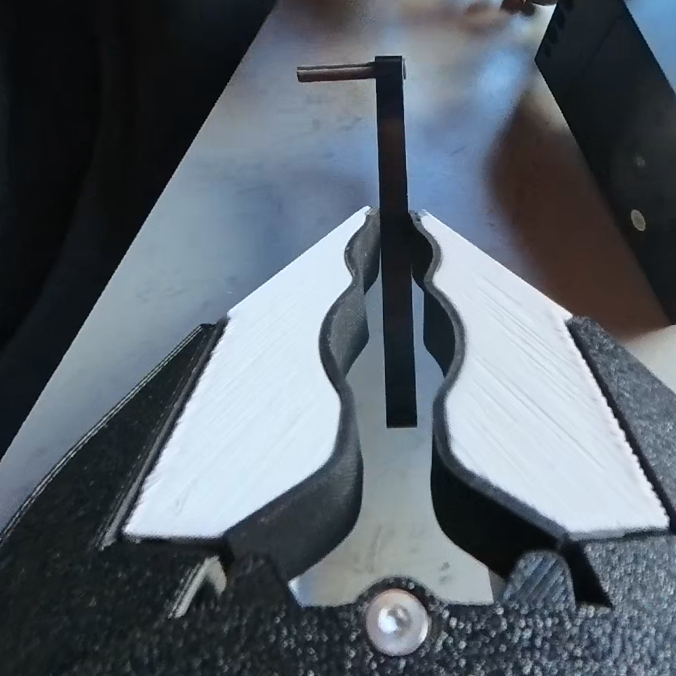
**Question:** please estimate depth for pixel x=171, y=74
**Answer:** 28.1 centimeters

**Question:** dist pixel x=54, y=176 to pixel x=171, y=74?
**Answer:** 8.1 centimeters

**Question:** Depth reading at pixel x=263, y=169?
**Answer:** 17.9 centimeters

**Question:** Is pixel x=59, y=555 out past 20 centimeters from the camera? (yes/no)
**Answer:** no

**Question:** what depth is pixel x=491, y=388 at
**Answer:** 8.2 centimeters

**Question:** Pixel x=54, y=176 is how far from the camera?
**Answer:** 25.1 centimeters

